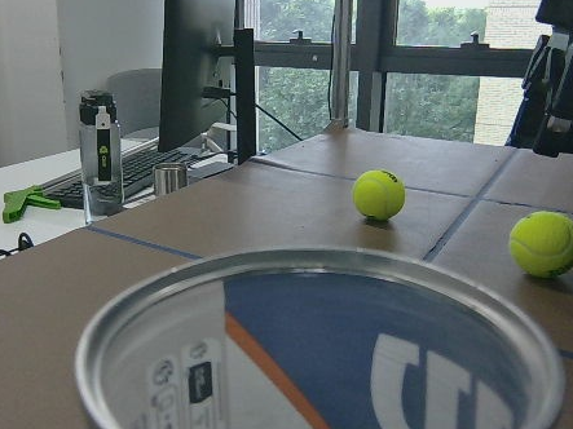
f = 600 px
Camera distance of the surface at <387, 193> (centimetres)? Looks like 77.1cm.
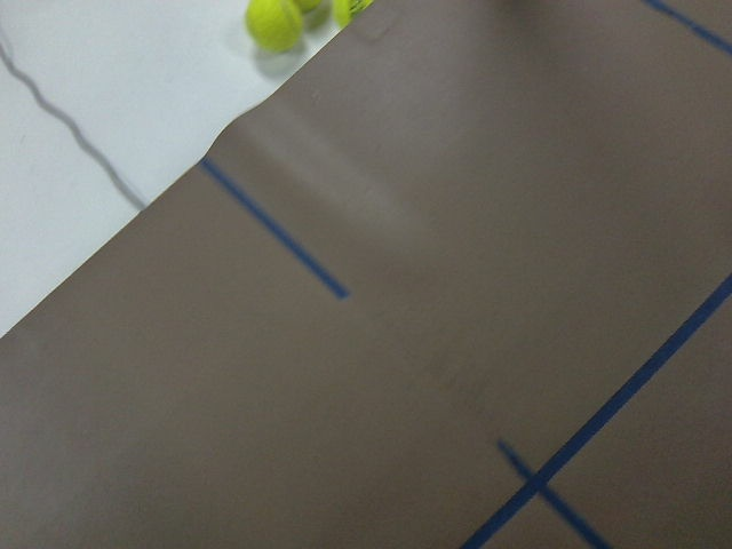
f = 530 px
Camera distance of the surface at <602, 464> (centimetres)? Looks like 39.5cm.
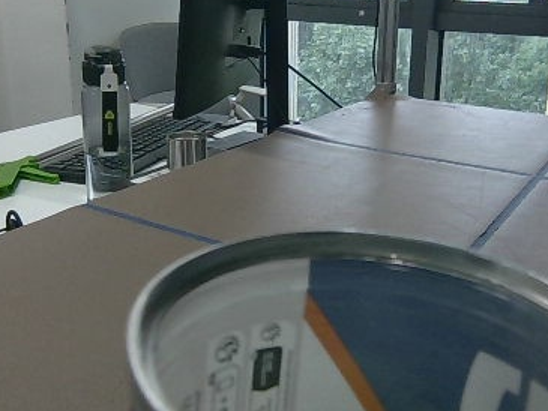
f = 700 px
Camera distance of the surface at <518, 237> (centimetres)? Looks like 69.3cm.
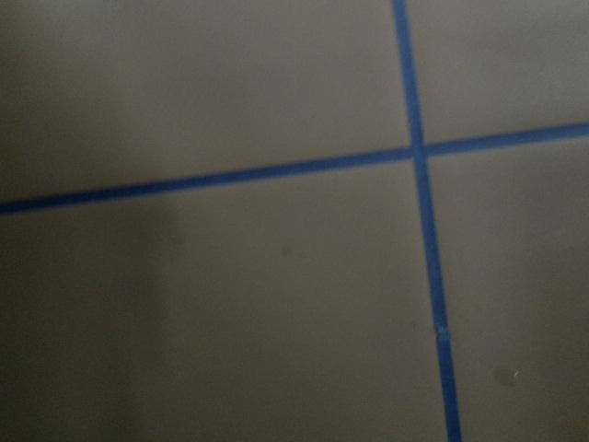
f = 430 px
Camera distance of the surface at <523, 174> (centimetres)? Looks like 30.3cm.
